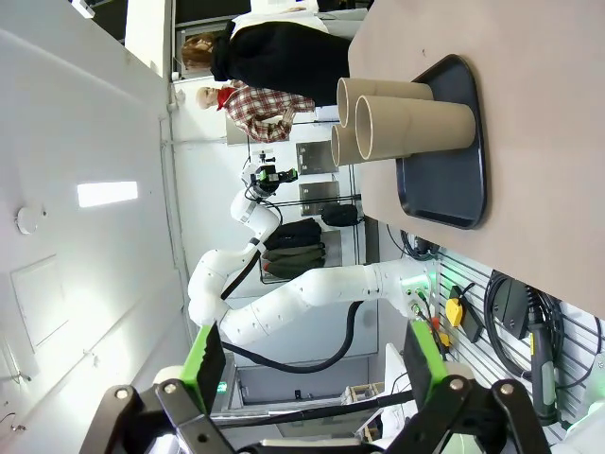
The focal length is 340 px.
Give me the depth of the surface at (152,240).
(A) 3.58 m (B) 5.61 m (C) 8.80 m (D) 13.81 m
(A) 3.58 m
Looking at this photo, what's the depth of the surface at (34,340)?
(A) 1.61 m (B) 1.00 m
(A) 1.61 m
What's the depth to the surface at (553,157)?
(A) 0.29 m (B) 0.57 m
(A) 0.29 m
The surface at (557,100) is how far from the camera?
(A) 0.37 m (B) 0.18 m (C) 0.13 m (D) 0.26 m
(D) 0.26 m
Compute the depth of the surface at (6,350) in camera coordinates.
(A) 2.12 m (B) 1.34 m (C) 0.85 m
(B) 1.34 m
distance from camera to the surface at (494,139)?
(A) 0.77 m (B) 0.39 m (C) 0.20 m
(B) 0.39 m
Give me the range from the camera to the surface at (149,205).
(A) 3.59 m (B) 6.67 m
(A) 3.59 m
